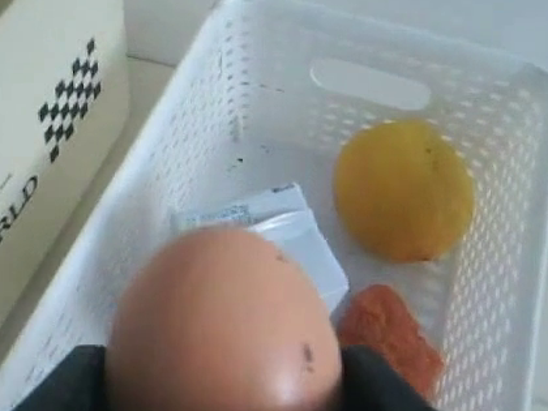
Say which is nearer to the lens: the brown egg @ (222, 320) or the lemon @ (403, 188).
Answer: brown egg
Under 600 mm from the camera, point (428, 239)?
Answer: Yes
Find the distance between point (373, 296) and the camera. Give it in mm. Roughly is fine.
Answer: 275
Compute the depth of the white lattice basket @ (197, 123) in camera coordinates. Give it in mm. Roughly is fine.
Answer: 290
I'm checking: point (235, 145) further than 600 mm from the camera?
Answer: No
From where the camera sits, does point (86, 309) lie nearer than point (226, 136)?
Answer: Yes
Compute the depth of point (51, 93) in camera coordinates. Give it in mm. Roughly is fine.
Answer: 241
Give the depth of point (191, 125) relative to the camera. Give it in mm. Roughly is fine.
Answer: 280
